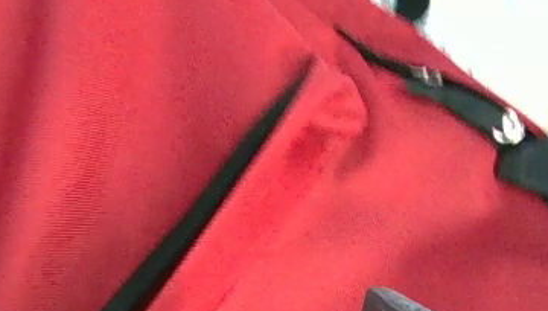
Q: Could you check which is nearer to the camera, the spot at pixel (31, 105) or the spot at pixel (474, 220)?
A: spot at pixel (31, 105)
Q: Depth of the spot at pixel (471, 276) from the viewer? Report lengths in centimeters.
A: 30.7
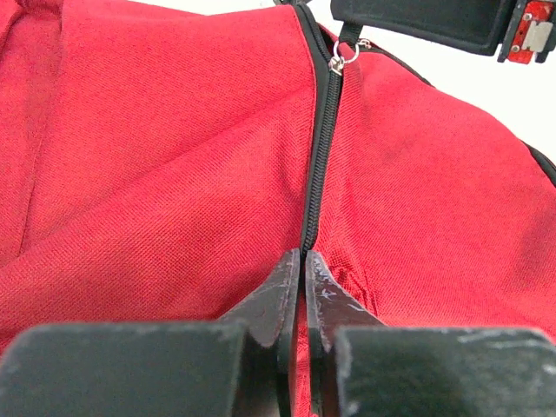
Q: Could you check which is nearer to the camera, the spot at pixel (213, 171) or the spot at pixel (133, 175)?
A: spot at pixel (213, 171)
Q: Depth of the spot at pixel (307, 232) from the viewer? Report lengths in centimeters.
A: 16.9
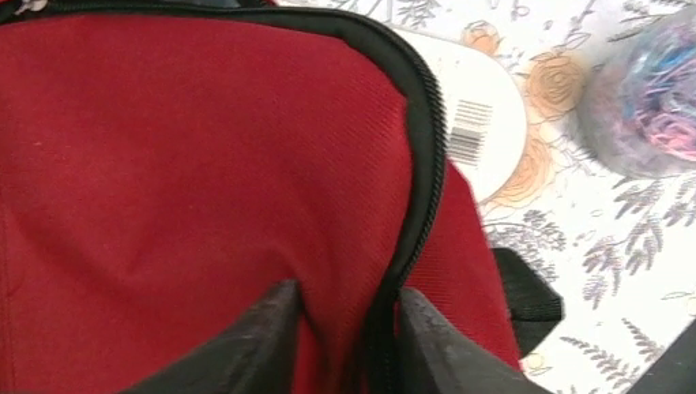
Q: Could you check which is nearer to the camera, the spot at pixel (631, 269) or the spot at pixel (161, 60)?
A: spot at pixel (161, 60)
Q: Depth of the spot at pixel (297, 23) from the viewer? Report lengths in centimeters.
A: 17.8
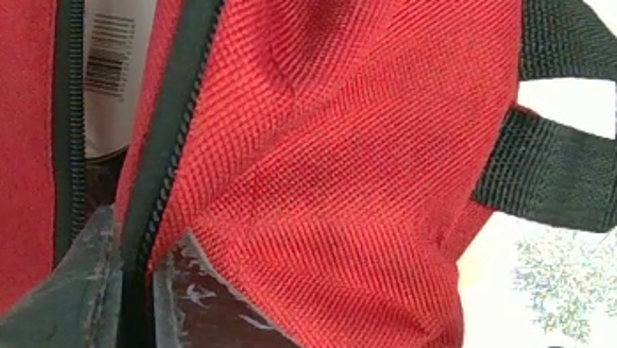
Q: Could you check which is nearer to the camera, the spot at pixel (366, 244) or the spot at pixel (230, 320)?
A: spot at pixel (230, 320)
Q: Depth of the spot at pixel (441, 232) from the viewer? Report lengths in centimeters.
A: 17.8
